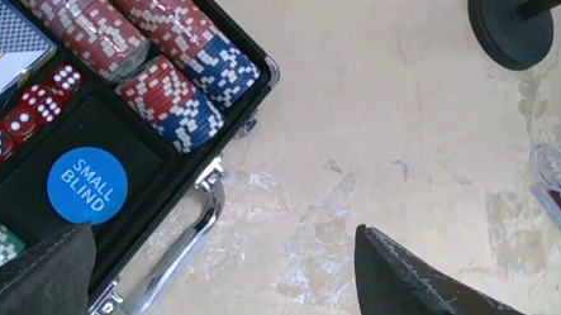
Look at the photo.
Centering the tool tip on the blue disc near (85,179) calls for a sideways translation of 9.8 centimetres to the left.
Along the camera's viewing axis, the blue disc near (85,179) is 34.5 centimetres out.
